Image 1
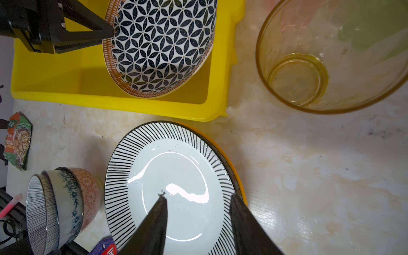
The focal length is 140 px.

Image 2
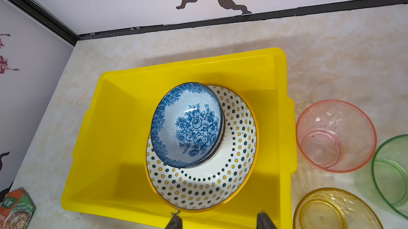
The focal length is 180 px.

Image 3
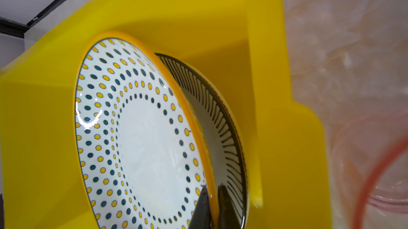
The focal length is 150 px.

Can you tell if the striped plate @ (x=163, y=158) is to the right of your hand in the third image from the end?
No.
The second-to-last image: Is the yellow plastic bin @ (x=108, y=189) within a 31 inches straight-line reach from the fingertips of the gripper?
Yes.
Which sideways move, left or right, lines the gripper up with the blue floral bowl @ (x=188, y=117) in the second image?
Left.
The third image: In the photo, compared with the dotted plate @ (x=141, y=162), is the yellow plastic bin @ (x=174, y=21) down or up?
Up.
